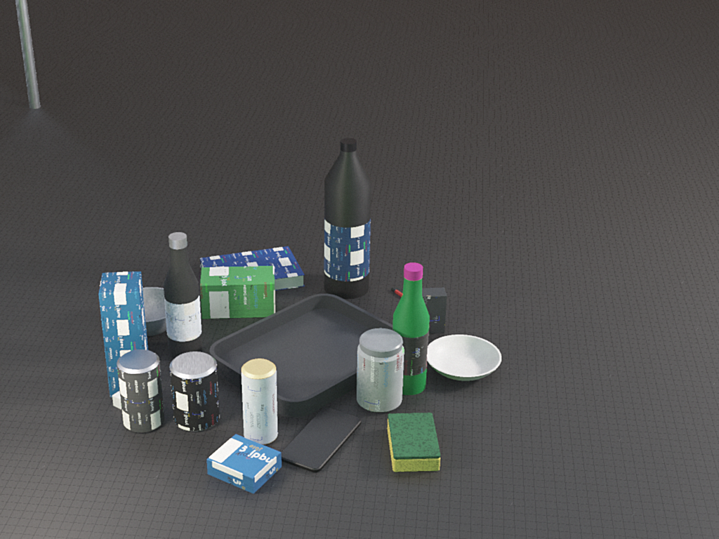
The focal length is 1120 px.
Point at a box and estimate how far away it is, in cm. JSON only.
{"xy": [237, 292], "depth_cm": 207.7}
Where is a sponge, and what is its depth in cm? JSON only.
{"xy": [413, 442], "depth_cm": 173.6}
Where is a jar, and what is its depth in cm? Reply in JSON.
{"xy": [380, 370], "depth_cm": 180.4}
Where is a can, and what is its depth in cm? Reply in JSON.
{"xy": [194, 391], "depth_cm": 175.7}
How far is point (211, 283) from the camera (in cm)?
207.0
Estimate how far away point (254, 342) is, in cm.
202.8
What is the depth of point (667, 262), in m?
2.324
